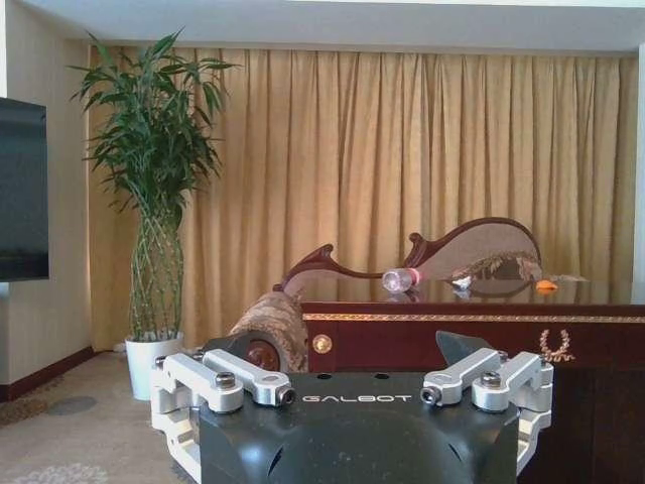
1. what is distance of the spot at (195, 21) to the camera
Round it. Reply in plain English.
That's 252 centimeters.
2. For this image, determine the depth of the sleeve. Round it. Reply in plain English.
The camera can't see the sleeve from here.
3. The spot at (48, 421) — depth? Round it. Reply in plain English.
Its depth is about 203 centimeters.
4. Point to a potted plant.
(153, 201)
